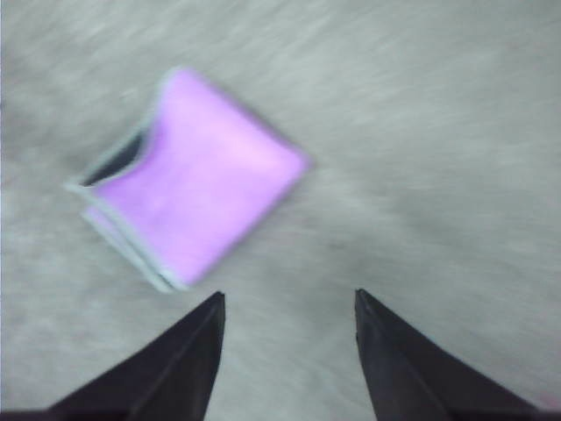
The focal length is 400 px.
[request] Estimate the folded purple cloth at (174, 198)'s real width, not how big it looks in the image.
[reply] 5.3 in
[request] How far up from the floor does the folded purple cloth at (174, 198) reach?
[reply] 1.4 in
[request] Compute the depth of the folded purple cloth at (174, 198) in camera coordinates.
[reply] 11.2 in
